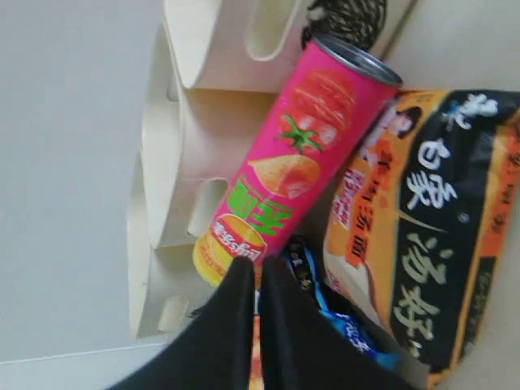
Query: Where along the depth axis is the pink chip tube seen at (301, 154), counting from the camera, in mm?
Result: 274 millimetres
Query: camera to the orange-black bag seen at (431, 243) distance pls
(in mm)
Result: 209 millimetres
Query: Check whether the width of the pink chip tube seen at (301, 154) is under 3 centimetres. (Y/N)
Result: N
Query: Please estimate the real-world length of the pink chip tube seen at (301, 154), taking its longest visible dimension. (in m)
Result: 0.22 metres
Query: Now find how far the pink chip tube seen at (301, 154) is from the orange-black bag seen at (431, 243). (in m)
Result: 0.10 metres
